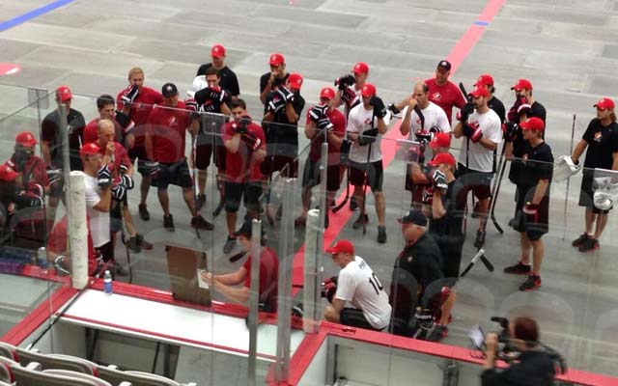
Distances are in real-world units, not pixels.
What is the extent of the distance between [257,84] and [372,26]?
4242 millimetres

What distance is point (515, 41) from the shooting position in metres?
20.1

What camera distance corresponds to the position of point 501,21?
21312 millimetres

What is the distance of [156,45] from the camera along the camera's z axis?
63.3ft

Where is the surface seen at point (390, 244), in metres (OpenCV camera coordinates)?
(0.72, 0.45, 9.46)

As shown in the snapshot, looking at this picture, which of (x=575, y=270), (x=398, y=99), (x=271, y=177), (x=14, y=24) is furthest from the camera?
(x=14, y=24)

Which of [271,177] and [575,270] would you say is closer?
[575,270]

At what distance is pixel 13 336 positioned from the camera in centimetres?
933

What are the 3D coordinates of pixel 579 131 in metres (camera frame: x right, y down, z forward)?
(4.01, -0.91, 15.92)

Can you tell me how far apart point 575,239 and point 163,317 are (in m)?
3.63

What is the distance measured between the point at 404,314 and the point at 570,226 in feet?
5.33

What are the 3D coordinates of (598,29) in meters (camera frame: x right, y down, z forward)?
(5.67, -3.21, 21.09)

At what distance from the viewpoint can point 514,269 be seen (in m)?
9.36

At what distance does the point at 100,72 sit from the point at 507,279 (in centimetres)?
1016

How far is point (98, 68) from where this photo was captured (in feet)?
58.7

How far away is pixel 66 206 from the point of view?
970 cm

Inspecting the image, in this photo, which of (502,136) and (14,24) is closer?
(502,136)

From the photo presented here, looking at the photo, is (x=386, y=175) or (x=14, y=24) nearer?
(x=386, y=175)

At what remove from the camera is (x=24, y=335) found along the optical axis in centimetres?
940

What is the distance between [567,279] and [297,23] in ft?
41.6

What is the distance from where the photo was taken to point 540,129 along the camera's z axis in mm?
10961

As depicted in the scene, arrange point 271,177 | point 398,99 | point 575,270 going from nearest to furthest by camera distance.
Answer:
point 575,270 → point 271,177 → point 398,99

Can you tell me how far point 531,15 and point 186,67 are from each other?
760 cm
